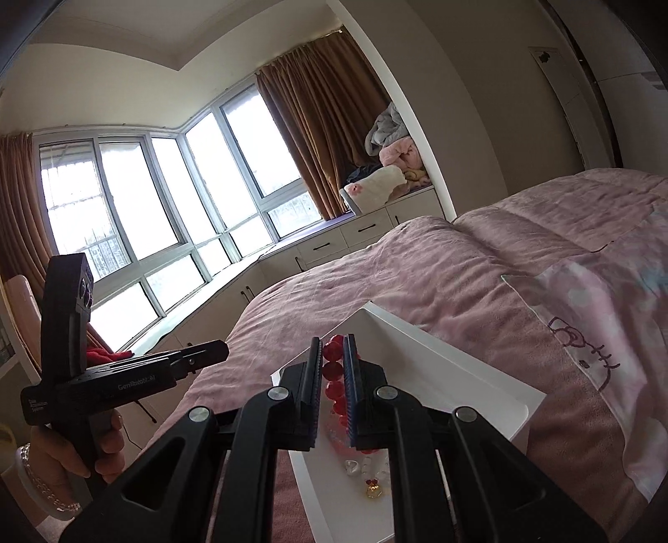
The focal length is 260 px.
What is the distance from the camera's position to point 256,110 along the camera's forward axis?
6.835 feet

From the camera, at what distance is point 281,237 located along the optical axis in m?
2.57

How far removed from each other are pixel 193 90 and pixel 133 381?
104.22 inches

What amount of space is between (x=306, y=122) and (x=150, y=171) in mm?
1540

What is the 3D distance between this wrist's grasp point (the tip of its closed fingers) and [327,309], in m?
0.53

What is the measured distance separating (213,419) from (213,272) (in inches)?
101.74

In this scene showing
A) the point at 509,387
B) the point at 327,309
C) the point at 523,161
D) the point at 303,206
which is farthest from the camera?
the point at 303,206

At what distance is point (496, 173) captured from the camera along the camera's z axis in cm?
118.3

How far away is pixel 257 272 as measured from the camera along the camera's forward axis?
1923 mm

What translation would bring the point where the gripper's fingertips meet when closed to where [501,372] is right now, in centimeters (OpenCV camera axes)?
(12.5, 3.5, 2.4)

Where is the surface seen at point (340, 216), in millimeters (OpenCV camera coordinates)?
(56, -536, 2194)

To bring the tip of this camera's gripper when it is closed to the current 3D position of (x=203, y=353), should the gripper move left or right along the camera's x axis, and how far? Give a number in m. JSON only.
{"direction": "left", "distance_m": 0.102}

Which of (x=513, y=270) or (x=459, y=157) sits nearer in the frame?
(x=513, y=270)

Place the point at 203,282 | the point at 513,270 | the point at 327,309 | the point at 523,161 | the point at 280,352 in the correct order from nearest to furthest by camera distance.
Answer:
1. the point at 513,270
2. the point at 280,352
3. the point at 327,309
4. the point at 523,161
5. the point at 203,282

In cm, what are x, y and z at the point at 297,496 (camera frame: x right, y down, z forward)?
(-4.3, 26.5, 22.4)

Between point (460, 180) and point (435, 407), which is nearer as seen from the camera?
point (435, 407)

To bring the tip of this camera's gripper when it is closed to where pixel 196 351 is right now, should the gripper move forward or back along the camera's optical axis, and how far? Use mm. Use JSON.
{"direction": "forward", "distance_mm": 44}

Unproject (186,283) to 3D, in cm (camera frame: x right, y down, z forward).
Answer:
(-128.9, 5.3, 199.0)

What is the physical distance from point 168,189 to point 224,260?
989mm

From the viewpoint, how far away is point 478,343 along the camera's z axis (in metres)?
0.29

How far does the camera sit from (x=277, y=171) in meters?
2.32

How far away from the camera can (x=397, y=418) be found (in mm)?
67

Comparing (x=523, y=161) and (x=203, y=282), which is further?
(x=203, y=282)

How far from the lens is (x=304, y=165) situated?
2.11m

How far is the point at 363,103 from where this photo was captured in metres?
1.88

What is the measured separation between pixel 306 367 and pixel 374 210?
170.4 centimetres

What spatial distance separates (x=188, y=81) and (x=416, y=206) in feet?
7.21
